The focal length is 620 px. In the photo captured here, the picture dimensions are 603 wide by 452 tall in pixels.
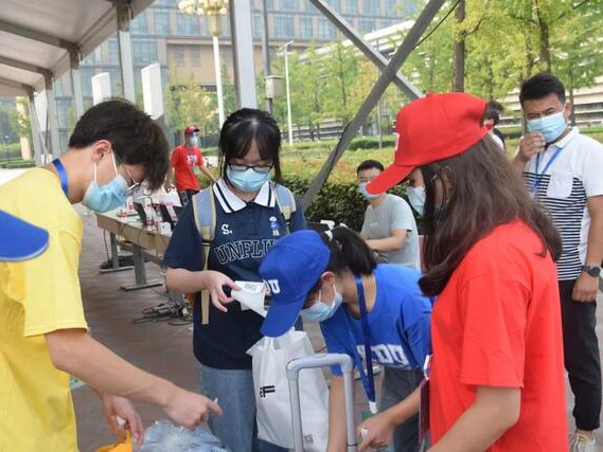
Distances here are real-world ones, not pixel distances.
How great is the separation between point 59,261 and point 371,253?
103cm

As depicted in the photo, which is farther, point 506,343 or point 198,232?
point 198,232

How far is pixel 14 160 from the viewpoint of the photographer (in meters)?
53.7

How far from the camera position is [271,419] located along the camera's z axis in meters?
2.13

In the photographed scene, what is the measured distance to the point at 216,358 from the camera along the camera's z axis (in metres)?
2.22

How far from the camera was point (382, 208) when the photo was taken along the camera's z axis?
421 centimetres

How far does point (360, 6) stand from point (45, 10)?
54.0 metres

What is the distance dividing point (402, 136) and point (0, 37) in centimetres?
1485

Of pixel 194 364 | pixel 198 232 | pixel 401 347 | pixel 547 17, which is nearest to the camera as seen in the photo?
pixel 401 347

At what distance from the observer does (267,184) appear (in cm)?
239

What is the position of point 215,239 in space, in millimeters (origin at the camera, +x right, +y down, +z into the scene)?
(-312, 50, 2247)

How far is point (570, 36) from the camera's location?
10980 mm

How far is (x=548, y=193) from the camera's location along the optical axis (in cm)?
298

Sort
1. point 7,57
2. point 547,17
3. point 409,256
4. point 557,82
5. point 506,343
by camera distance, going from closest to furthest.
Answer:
point 506,343
point 557,82
point 409,256
point 547,17
point 7,57

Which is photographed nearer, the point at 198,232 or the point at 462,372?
the point at 462,372

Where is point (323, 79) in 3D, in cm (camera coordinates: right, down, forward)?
(131, -863, 3640)

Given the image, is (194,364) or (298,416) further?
(194,364)

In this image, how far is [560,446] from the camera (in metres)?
1.27

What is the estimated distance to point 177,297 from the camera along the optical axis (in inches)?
258

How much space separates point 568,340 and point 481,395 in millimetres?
2101

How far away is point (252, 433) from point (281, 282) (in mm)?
829

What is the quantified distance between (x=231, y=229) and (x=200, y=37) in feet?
201

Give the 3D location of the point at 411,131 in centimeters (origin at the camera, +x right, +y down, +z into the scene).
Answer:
(22, -19, 122)
